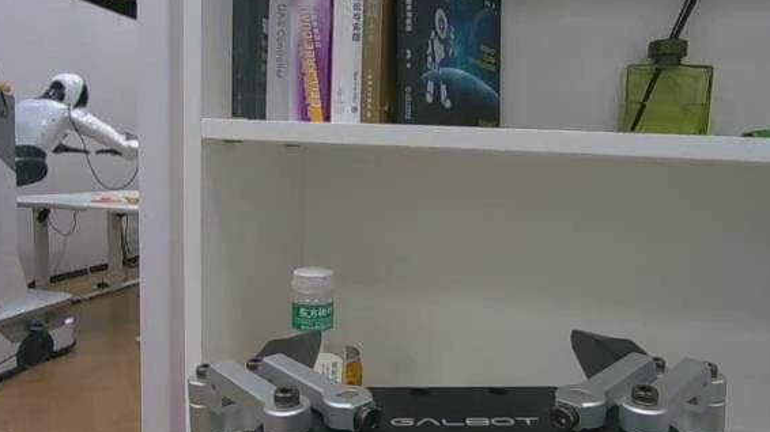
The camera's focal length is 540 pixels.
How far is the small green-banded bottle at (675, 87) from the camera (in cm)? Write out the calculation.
Physical size: about 9.0 cm
Edges: (625, 83), (711, 90)
Apparent size = sqrt((711 - 625)^2 + (90 - 83)^2) = 86 px
Distance = focal length * physical size / apparent size = 540 * 9.0 / 86 = 56.5 cm
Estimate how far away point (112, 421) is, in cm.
207.3
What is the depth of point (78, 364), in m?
2.588
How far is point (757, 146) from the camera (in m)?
0.385
